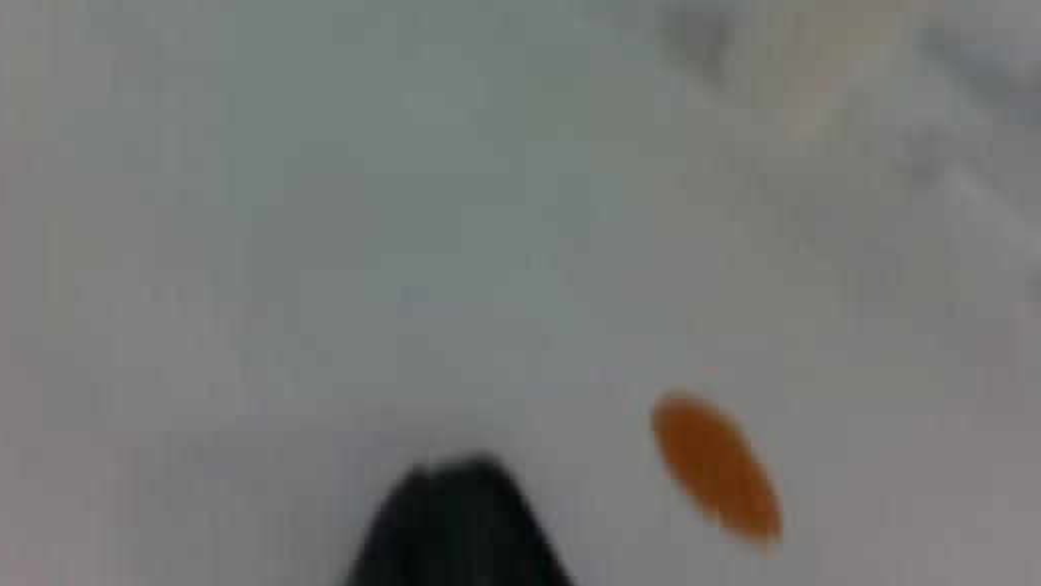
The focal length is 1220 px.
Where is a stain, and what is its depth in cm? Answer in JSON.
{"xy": [715, 468], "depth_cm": 34.5}
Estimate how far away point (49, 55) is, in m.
0.381
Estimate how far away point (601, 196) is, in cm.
43.0
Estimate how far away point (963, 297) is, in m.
0.464
